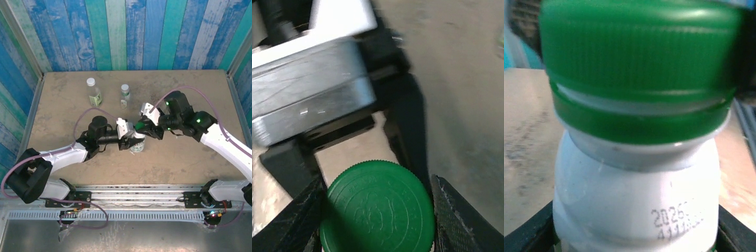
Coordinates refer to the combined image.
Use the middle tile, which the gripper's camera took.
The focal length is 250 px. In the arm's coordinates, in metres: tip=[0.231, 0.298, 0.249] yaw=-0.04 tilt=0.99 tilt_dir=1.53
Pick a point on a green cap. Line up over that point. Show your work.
Green cap: at (378, 214)
Where the gripper would land: (378, 191)
Offset right in the image ≈ 0.000 m
Offset up in the image ≈ -0.009 m
Image right, in the arm's axes = (cos(yaw), sin(yaw)) = (cos(-0.04), sin(-0.04)) = (0.999, -0.040)
Image up, in the arm's axes = (-sin(yaw), cos(yaw)) = (0.040, 0.999)
Move = offset right · image right + offset up · image up = 0.000 · (0.999, -0.040) + (-0.009) · (0.040, 0.999) = (0.000, -0.009) m
New position = tip + move = (0.231, 0.298) + (0.000, -0.009) = (0.231, 0.289) m
Length of the move = √(0.000² + (-0.009)²) = 0.009 m
Lined up before moving (within 0.02 m)? 0.009 < 0.02, so yes
